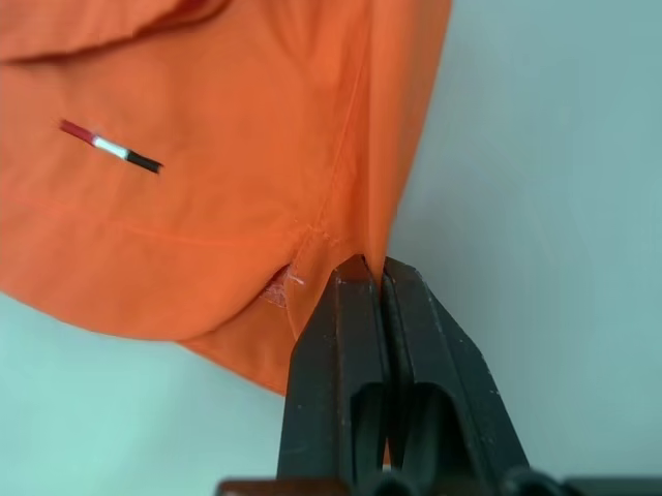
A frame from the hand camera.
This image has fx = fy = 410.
How far away from the viewer does the surface at 293,174 sit, in millimeters? A rough figure will do. Tell me briefly.
Answer:
Estimated at 123 millimetres.
How distant is the surface at 352,259 from the surface at 70,92, in millimeters? A rough figure will do. Answer in a sentence.
Answer:
It's about 137 millimetres.
Looking at this photo, what's the depth of the surface at 304,414, in millimeters? A rough figure will do. Tell me briefly.
Answer:
Looks like 57 millimetres.
What distance is there between the surface at 338,122 and the surface at 372,350, in millimeters? A rough figure will do. Tell me briefly.
Answer:
Roughly 75 millimetres in a straight line.
Please report the distance between the lens and the surface at 372,350. (in millimeters) A rough figure will do. Answer in a sentence.
Answer:
I'd estimate 63 millimetres.
